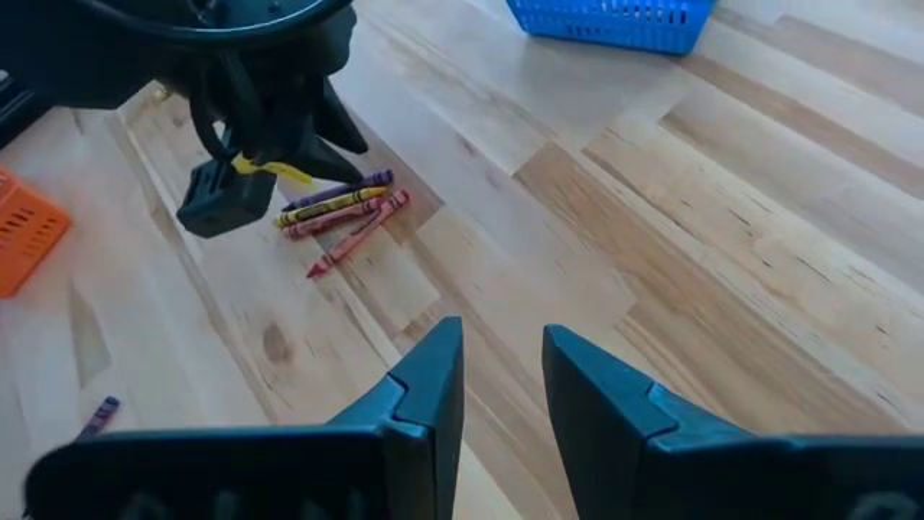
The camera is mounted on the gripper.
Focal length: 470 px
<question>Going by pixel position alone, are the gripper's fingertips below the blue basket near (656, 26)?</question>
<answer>yes</answer>
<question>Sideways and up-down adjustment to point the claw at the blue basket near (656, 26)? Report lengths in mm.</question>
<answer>right 108 mm, then up 91 mm</answer>
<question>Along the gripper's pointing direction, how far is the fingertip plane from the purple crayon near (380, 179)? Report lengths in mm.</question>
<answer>249 mm</answer>
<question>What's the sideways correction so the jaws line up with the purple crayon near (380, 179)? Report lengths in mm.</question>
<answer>left 77 mm</answer>
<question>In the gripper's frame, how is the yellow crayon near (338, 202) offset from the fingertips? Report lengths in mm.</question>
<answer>left 109 mm, then down 27 mm, then forward 244 mm</answer>
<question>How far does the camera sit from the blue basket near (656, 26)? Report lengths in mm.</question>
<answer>298 mm</answer>
